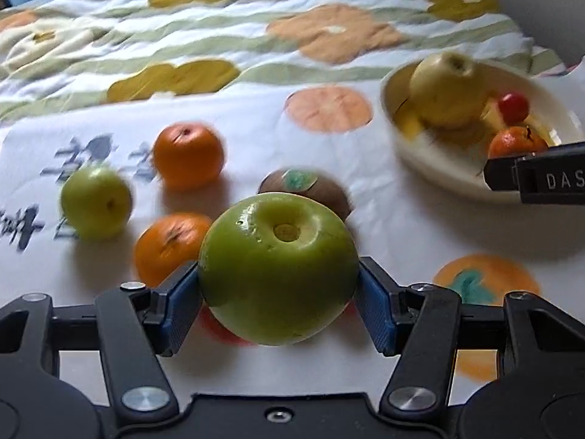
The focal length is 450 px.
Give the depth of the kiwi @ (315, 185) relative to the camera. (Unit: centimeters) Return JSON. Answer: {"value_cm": 30.0}
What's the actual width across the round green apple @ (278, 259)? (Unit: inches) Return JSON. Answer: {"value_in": 1.8}
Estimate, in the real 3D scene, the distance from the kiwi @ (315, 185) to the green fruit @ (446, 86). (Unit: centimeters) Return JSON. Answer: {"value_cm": 15.2}
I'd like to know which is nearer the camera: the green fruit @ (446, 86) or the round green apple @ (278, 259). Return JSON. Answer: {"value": "round green apple"}
